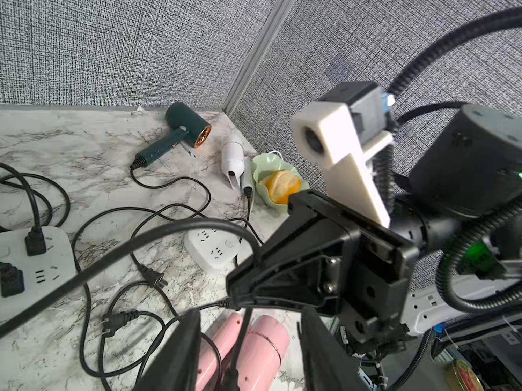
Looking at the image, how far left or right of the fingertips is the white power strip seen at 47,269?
25.4 centimetres left

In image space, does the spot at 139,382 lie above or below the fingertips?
below

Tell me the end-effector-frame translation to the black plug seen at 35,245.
26.4 centimetres left; 10.6 centimetres down; 16.7 centimetres forward

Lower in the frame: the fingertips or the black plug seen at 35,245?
the fingertips

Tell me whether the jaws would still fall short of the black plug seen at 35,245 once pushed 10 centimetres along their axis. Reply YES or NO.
YES

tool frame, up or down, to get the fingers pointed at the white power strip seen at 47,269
down

